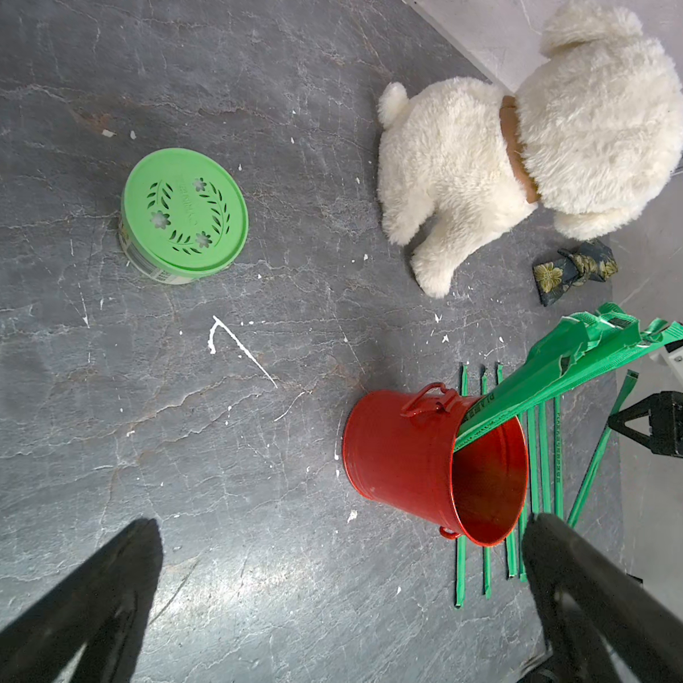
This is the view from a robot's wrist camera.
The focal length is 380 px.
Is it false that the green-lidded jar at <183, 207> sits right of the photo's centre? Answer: Yes.
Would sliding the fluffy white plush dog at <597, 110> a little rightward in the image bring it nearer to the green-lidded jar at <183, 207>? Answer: No.
